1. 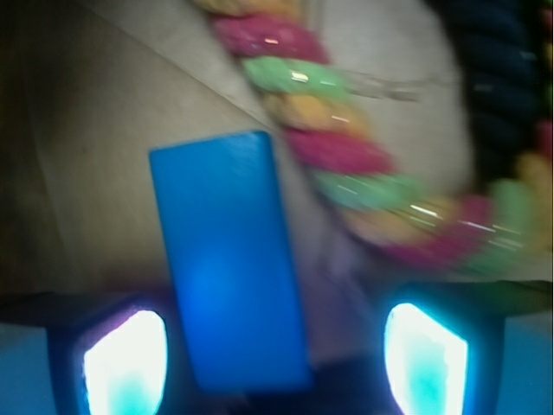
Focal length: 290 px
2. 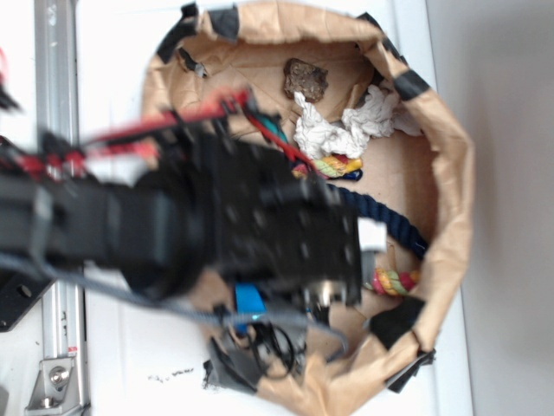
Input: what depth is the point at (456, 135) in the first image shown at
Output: About 8.0 cm.
